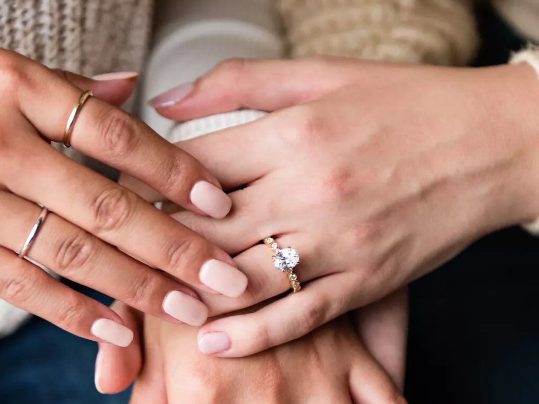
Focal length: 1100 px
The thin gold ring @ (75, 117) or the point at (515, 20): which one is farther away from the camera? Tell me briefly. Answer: Probably the point at (515, 20).
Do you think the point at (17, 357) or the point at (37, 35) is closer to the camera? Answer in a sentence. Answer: I'd say the point at (37, 35).
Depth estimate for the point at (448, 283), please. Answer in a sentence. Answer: The camera is 49.7 centimeters from the point at (448, 283).
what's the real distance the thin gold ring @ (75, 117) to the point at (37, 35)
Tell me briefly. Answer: Close to 7.2 centimeters.
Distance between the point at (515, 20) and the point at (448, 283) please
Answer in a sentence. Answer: I get 11.9 centimeters.
